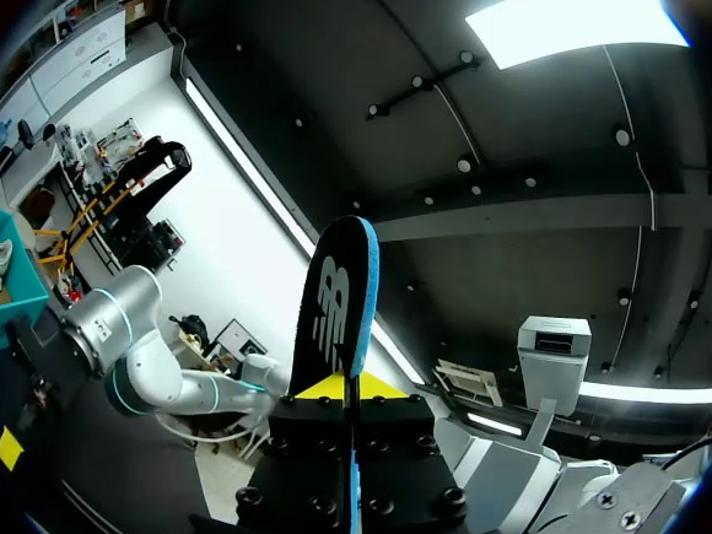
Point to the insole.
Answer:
(339, 296)

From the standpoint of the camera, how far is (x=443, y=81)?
1622 millimetres

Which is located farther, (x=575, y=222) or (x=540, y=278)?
(x=540, y=278)

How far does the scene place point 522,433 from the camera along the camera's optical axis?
2829 millimetres

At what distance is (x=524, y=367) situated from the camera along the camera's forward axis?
49.1 cm

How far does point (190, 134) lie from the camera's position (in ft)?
7.991

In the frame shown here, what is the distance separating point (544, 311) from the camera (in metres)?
2.307

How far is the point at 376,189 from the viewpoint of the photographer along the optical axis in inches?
117.37

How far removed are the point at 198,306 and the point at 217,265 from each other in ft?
1.728

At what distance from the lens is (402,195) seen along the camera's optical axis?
9.121 feet

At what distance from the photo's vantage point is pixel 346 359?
113 millimetres

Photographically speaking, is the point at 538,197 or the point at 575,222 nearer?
the point at 575,222

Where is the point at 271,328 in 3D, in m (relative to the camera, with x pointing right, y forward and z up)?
(-1.060, 3.092, -0.771)

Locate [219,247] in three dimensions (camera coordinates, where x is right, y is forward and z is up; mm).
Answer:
(-1592, 2724, 234)

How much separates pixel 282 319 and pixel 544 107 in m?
3.530

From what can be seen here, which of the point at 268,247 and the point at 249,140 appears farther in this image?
the point at 268,247

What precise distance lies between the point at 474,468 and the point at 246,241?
10.192ft

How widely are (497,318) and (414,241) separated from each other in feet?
4.861
